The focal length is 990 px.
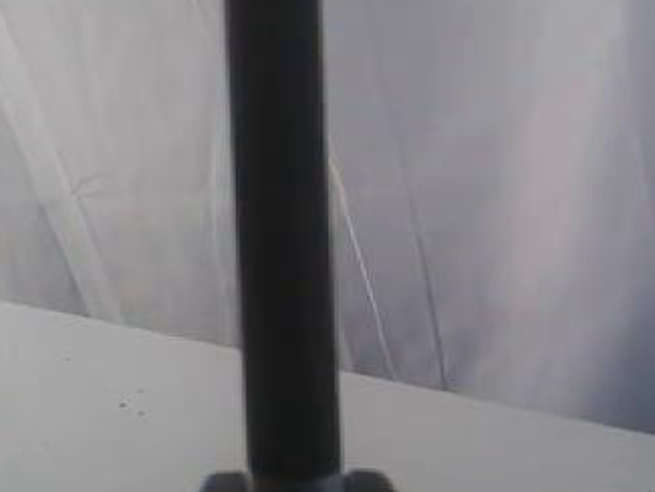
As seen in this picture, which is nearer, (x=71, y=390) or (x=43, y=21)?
(x=71, y=390)

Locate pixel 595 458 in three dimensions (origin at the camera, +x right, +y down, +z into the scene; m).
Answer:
(0.129, 0.103, 0.484)

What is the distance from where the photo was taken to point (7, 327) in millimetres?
813

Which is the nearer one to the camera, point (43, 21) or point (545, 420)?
point (545, 420)

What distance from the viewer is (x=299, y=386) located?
0.311ft

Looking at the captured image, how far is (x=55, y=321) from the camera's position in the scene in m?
0.80

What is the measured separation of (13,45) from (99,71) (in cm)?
11.6

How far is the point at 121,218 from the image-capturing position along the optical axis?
2.820ft

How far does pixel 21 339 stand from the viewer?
0.78m

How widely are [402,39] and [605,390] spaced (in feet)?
0.77

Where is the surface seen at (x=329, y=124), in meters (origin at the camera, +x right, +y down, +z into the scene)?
(0.001, -0.078, 0.644)

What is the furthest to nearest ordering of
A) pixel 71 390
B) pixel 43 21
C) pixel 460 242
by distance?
1. pixel 43 21
2. pixel 71 390
3. pixel 460 242

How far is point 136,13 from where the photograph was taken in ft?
2.36

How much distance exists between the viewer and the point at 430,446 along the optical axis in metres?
0.52

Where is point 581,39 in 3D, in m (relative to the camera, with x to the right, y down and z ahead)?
(0.123, -0.100, 0.499)

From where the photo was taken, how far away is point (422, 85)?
581mm

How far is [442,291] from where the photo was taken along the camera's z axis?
646 mm

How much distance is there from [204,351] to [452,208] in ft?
0.67

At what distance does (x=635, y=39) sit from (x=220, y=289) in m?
0.42

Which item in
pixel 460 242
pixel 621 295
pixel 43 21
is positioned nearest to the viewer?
pixel 621 295

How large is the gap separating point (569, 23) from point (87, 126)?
0.46 m

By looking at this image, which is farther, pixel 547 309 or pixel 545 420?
pixel 547 309

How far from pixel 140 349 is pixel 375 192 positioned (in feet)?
0.69
